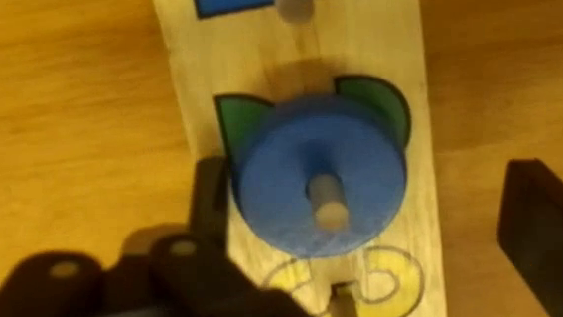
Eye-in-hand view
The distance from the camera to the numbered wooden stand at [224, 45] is 15.2 cm.
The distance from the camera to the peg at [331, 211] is 14.9 cm.
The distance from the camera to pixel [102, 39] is 15.2 cm.
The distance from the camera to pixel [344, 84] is 15.9 cm.
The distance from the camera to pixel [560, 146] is 17.4 cm.
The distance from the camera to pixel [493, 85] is 16.5 cm.
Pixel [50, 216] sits 17.1 cm from the camera.
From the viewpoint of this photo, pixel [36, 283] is 10.8 cm away.
